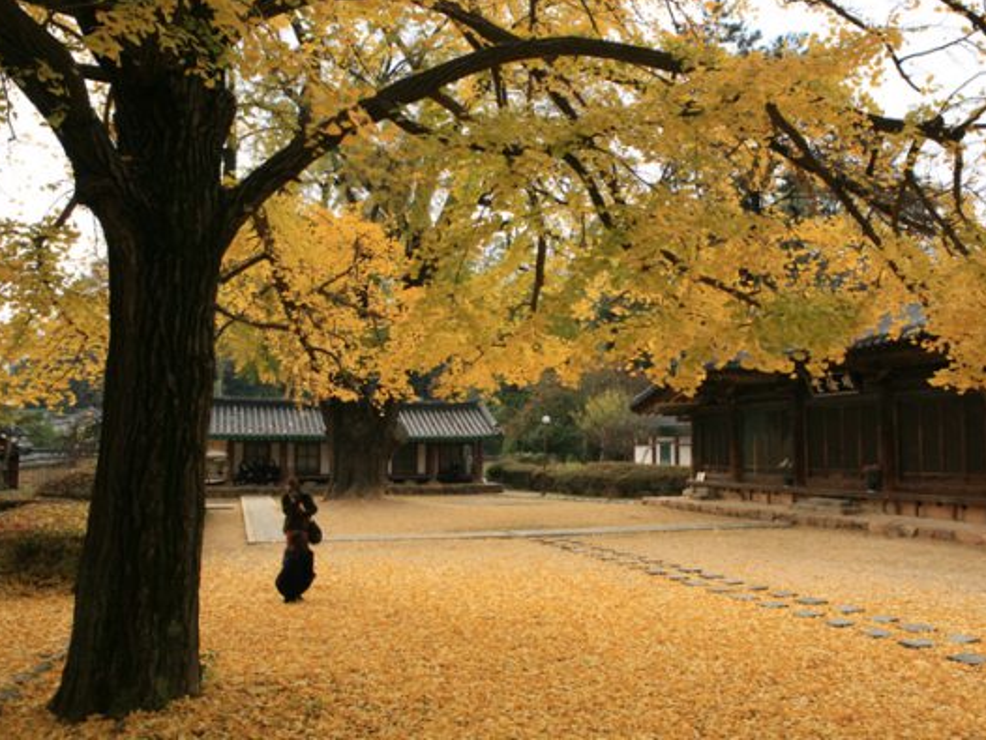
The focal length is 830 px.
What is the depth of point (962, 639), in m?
6.801
